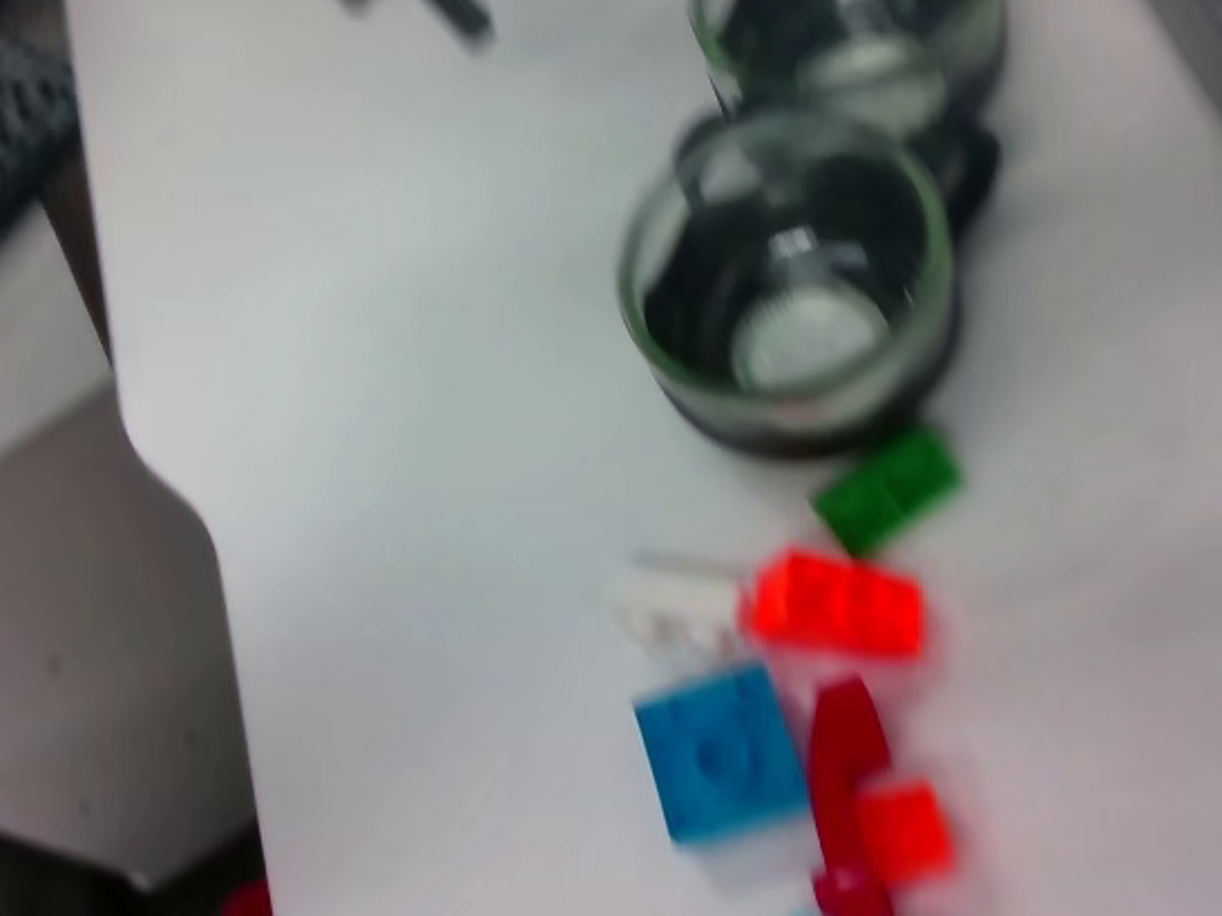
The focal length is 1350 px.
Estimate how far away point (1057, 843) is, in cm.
27.6
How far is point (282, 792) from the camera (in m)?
0.345
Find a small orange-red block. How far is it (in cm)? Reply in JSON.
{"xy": [812, 602], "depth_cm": 29.9}
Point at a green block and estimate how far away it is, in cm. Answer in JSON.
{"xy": [867, 508], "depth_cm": 31.1}
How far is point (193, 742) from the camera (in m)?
1.008
